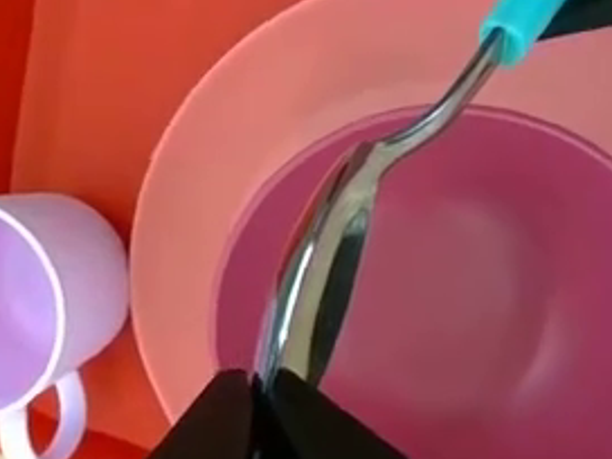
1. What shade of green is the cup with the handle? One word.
Lavender.
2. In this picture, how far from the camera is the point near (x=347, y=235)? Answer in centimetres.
11.8
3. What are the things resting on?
They are resting on a red-orange surface that looks like a tray.
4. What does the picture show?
A gripper's dark fingertips hold shiny metal cutlery with a turquoise handle over a pink bowl and plate, with a pale purple cup to the left.
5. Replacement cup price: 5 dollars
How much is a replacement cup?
5 dollars
